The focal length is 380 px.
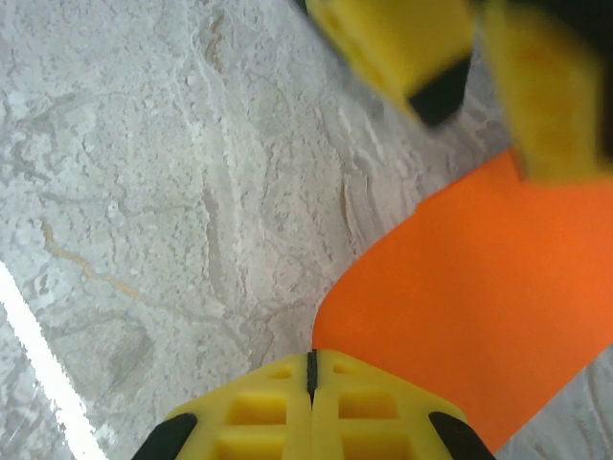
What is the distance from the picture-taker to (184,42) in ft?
0.564

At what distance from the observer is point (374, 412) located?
0.072 m

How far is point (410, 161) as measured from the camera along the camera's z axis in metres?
0.176

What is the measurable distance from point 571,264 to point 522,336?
0.129ft

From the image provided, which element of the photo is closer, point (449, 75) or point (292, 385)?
point (292, 385)

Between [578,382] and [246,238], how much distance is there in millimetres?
156

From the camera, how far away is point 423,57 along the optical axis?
112mm

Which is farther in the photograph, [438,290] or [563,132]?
[438,290]

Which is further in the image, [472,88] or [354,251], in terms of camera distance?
[472,88]

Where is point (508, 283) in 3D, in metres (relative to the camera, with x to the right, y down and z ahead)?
(0.075, 0.020, 0.138)

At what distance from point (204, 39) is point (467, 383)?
182 millimetres

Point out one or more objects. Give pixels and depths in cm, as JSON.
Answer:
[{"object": "paper", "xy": [479, 307], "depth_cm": 13.1}]

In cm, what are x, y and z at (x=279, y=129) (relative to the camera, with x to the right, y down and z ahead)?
(-1.3, -4.5, 16.8)

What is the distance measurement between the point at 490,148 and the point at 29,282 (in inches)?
8.22

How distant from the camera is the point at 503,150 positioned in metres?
0.188

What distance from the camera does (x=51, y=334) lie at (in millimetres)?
130

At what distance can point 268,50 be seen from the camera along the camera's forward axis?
0.588 ft

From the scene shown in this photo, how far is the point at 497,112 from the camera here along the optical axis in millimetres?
194
